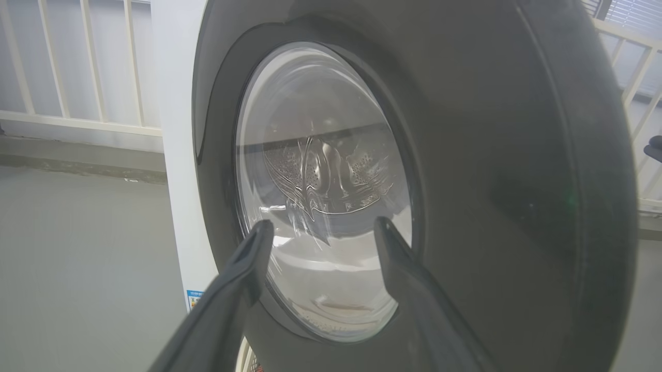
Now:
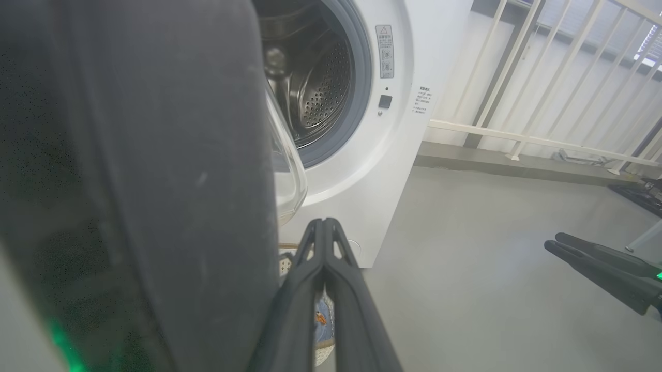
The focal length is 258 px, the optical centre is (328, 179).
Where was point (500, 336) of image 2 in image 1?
out of view
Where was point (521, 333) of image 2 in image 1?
out of view
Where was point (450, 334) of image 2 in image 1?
out of view
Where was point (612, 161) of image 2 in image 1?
out of view
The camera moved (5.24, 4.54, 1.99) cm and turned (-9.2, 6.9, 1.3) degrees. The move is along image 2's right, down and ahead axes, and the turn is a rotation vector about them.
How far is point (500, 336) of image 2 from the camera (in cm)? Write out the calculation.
Same point in image 1: out of view, so can't triangulate
Estimated depth ≈ 60.8 cm
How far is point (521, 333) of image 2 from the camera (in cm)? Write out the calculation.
Same point in image 1: out of view, so can't triangulate
Estimated depth ≈ 62.3 cm
